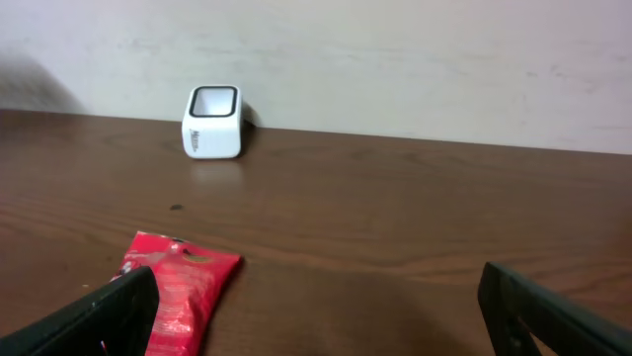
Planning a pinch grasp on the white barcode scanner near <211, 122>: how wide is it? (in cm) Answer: 8.6
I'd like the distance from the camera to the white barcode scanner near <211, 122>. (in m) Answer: 0.478
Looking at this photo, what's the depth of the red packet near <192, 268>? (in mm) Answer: 271
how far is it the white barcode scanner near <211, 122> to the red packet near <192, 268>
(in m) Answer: 0.266
